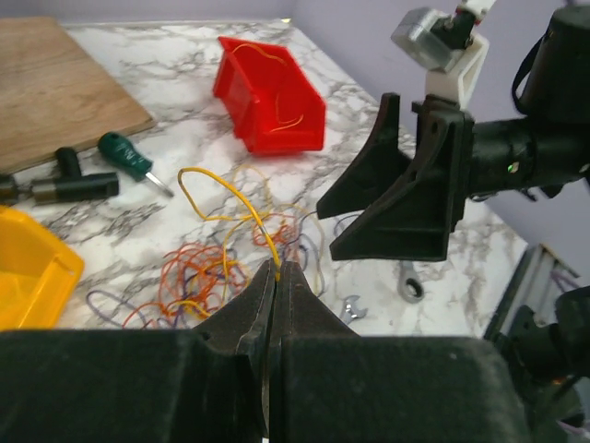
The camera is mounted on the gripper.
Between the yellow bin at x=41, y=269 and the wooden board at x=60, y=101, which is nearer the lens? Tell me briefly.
Should be the yellow bin.

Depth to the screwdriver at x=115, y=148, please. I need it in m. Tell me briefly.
About 0.388 metres from the camera.

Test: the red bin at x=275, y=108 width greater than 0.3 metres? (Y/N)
N

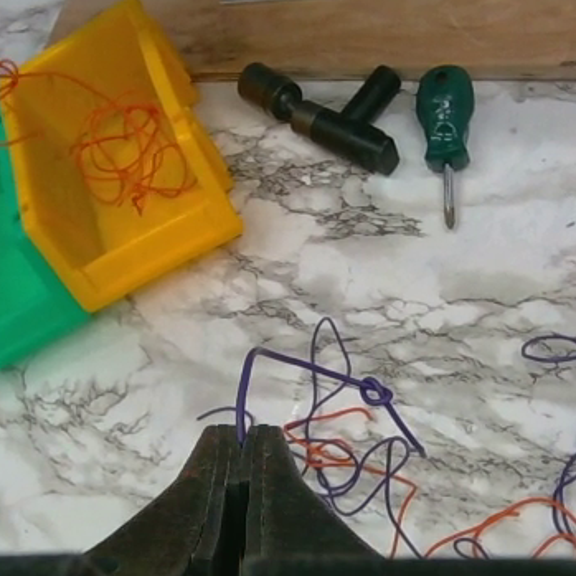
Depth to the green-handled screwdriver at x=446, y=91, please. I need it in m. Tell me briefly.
About 0.373 metres from the camera.

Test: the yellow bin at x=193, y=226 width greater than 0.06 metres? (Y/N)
Y

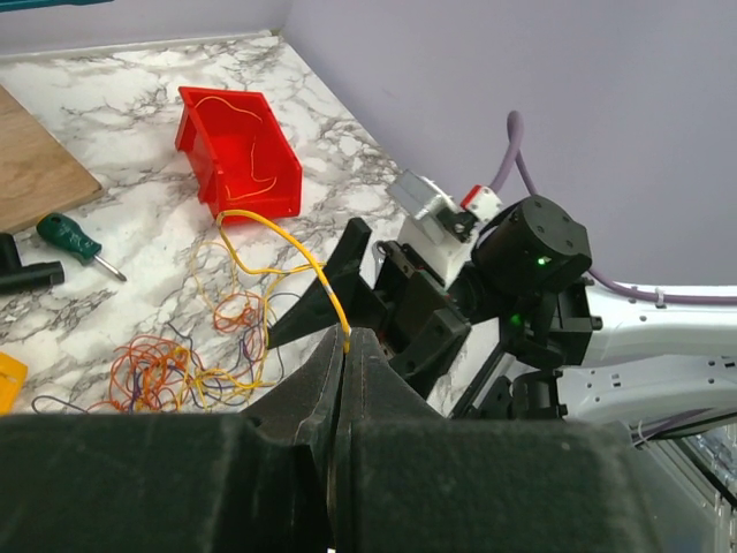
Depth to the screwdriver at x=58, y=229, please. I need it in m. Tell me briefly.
About 0.452 metres from the camera.

